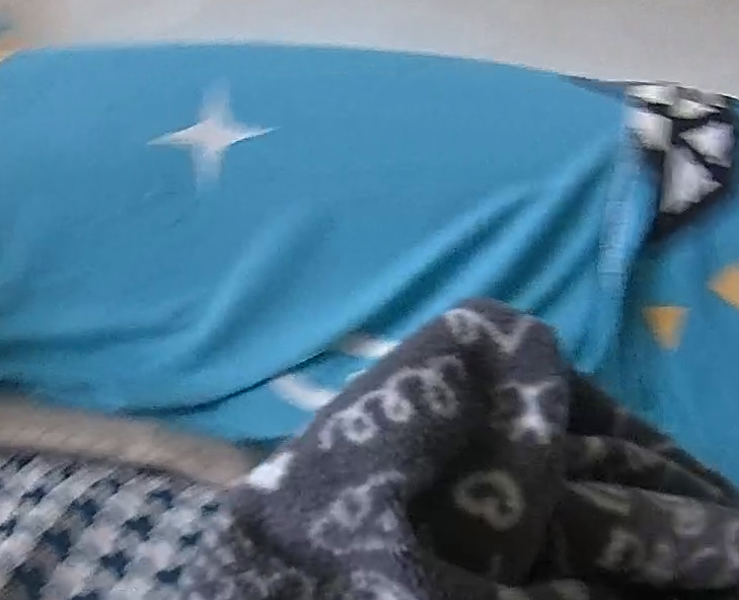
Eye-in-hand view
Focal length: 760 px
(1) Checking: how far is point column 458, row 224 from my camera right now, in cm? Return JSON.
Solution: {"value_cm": 30.9}
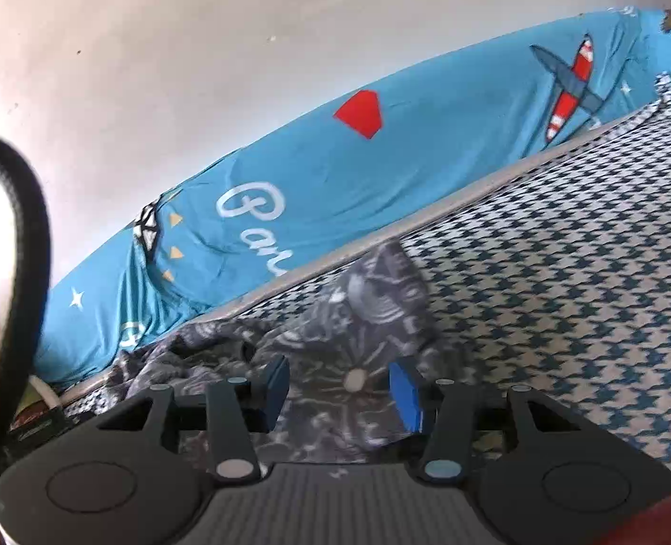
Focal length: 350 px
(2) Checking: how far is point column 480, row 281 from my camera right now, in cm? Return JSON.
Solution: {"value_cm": 30.1}
